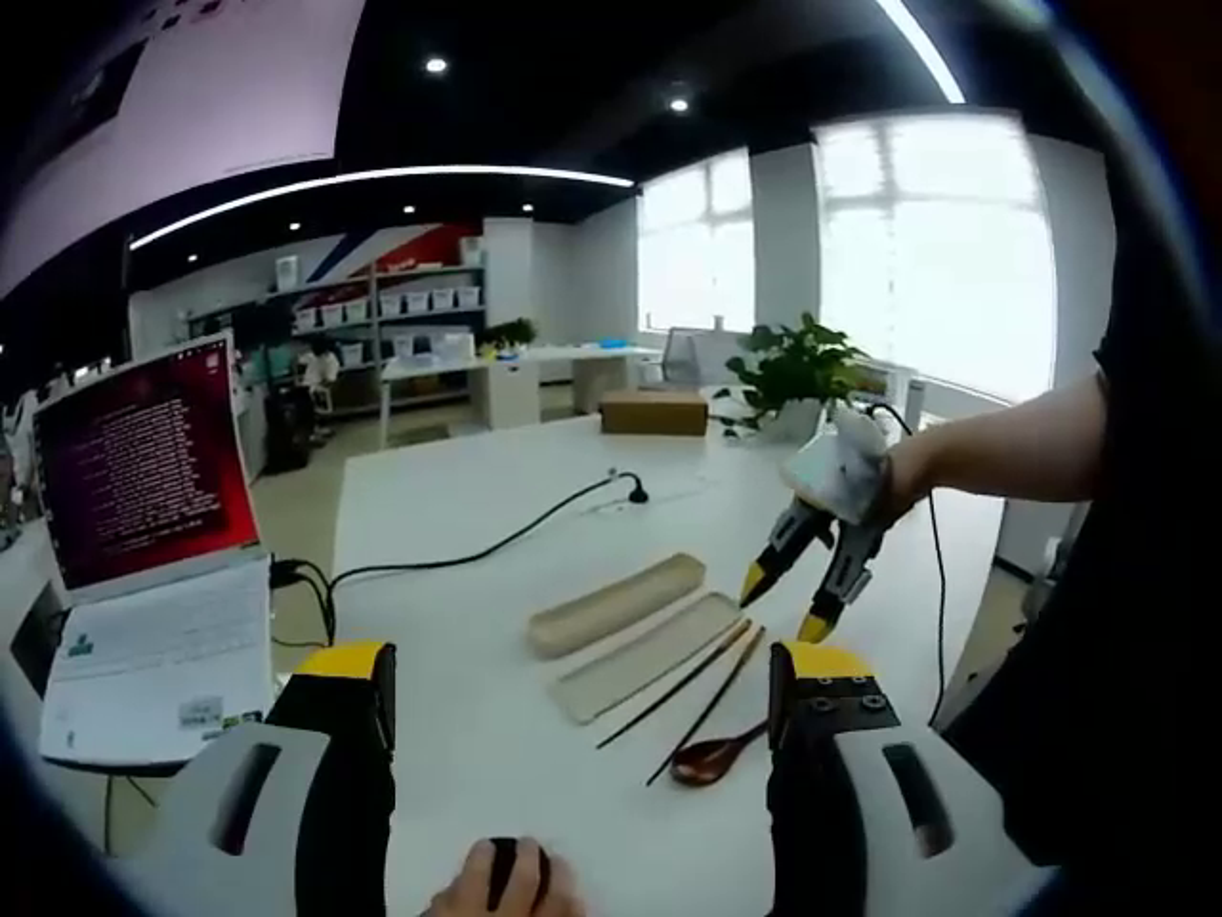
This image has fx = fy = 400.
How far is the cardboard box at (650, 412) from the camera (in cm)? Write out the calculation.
Actual size ≈ 30.1 cm
Endpoints: (600, 411), (707, 414)
Size in pixels = sqrt((707 - 600)^2 + (414 - 411)^2) = 107 px
Depth = focal length * actual size / size in pixels = 400 * 30.1 / 107 = 112.5 cm
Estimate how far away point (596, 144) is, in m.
3.273
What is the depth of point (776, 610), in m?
0.444
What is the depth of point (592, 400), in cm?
369.5
